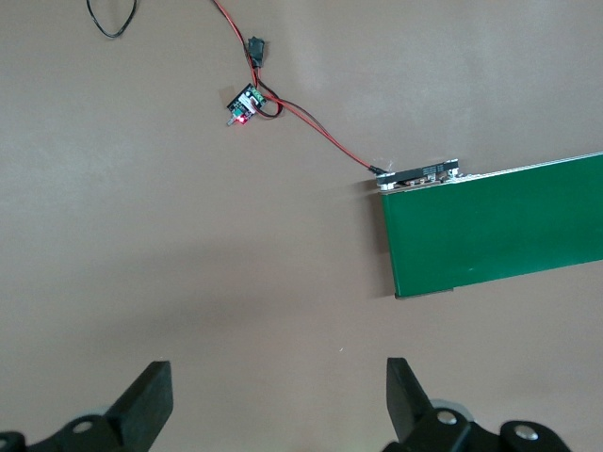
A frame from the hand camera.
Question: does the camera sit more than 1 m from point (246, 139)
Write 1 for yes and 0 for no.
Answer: 0

